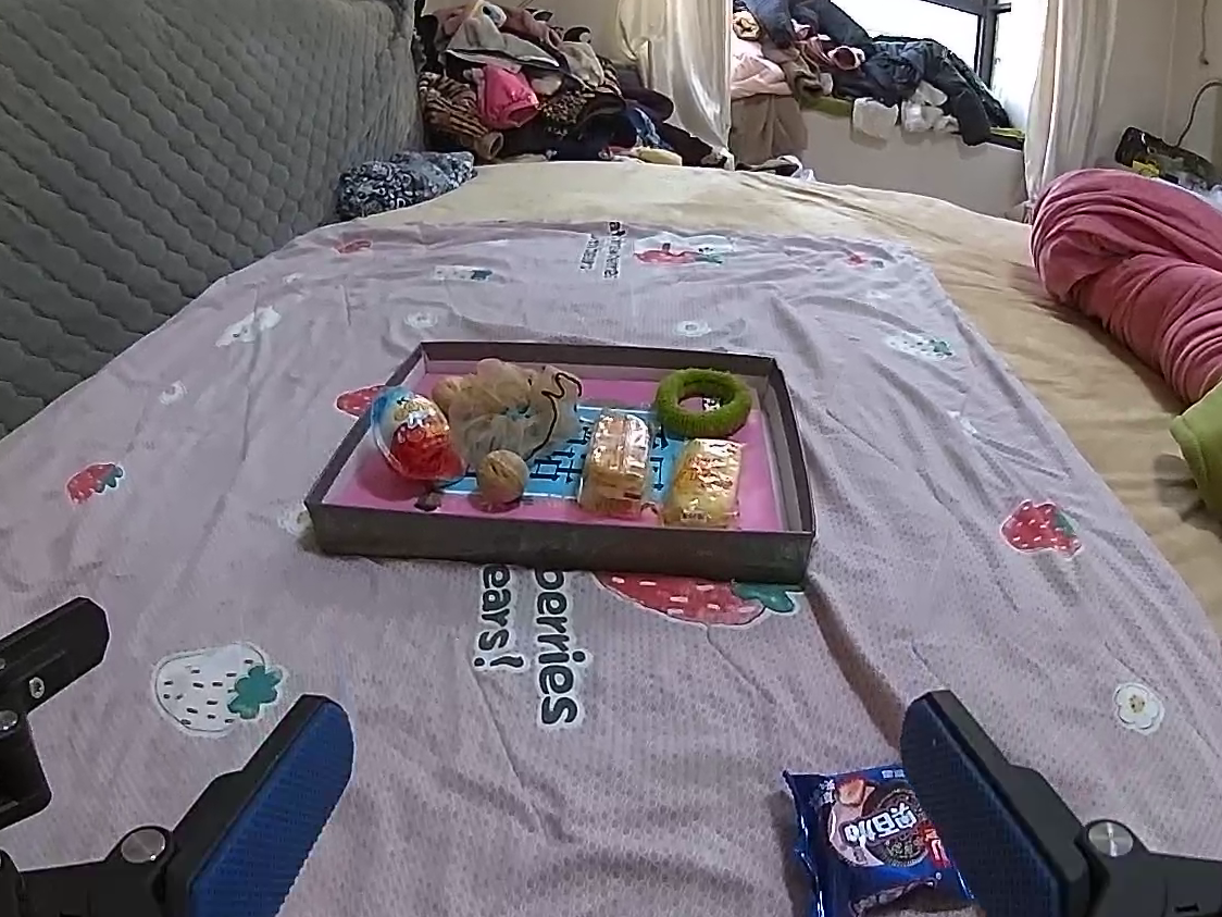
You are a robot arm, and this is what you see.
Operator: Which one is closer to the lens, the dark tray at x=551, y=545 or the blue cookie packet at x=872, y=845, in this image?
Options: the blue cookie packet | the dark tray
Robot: the blue cookie packet
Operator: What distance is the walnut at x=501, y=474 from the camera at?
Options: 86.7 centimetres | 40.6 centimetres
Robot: 40.6 centimetres
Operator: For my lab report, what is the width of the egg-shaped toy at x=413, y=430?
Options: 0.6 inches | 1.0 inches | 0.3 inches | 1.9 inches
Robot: 1.9 inches
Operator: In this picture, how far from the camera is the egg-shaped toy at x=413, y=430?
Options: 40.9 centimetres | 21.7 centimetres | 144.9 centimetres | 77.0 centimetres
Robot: 40.9 centimetres
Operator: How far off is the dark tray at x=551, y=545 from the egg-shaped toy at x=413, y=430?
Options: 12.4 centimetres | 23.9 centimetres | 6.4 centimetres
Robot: 12.4 centimetres
